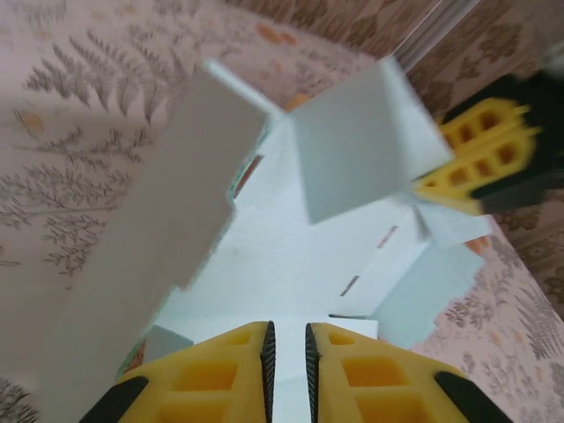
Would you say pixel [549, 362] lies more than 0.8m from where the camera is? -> no
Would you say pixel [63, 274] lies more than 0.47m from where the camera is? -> no
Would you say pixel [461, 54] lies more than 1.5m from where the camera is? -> no
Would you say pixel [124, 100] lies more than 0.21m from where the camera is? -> yes
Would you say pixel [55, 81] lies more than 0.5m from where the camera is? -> no
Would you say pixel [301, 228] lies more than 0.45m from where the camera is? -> no
